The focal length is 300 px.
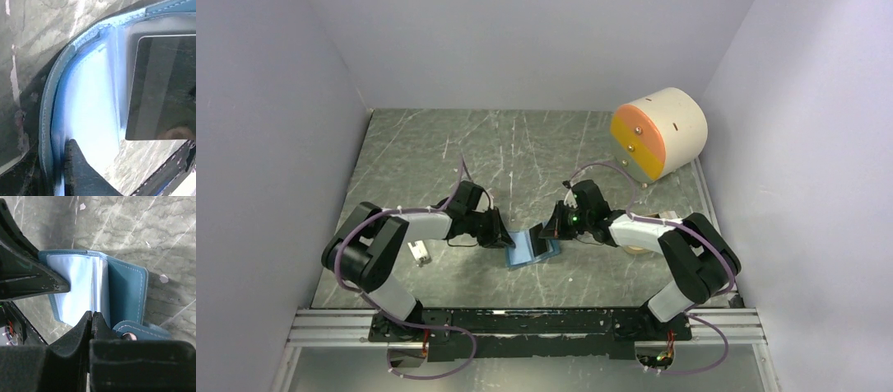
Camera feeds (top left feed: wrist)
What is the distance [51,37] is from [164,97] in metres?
0.078

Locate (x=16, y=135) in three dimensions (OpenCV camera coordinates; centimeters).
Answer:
(-3.8, 1.7, 13.4)

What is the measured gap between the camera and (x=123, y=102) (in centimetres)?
17.4

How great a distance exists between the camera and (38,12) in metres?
0.111

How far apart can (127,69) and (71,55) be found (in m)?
0.037

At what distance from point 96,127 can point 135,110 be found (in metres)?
0.026

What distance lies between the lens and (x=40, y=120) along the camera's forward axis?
0.134 m

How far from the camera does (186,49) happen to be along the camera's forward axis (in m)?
0.149

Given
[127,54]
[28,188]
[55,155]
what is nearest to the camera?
[28,188]

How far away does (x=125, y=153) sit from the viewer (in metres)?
0.248

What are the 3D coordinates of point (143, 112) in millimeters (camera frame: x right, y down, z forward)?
(26, 8, 178)

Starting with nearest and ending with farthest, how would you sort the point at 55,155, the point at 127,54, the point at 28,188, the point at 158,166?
the point at 28,188, the point at 55,155, the point at 127,54, the point at 158,166

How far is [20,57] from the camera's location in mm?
114

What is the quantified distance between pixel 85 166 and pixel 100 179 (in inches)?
0.44

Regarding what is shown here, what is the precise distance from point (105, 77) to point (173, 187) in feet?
1.174

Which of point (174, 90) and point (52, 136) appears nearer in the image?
point (52, 136)

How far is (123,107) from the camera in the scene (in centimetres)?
17.8

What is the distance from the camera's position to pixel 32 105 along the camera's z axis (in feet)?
0.437

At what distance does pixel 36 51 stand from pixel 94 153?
3.13 inches

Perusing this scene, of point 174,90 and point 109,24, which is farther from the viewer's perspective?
point 174,90

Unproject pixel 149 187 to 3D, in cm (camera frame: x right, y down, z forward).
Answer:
(6.1, 10.9, 36.3)

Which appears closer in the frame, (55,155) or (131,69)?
(55,155)

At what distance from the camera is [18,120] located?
130mm
